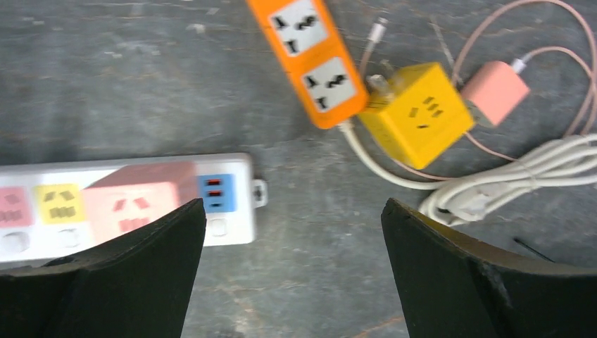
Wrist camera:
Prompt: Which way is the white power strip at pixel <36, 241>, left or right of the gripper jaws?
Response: left

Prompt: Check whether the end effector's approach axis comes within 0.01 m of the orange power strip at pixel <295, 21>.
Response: no

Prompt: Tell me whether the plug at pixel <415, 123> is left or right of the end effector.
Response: right

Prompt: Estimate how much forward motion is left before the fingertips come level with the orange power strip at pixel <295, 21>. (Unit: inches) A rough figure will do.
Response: 6 in

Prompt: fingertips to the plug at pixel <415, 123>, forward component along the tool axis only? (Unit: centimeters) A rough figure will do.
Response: 9 cm

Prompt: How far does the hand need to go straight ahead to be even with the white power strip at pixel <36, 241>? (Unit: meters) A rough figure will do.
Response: 0.03 m

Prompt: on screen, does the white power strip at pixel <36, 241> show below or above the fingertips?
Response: below

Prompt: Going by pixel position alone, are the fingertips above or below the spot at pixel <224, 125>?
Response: below

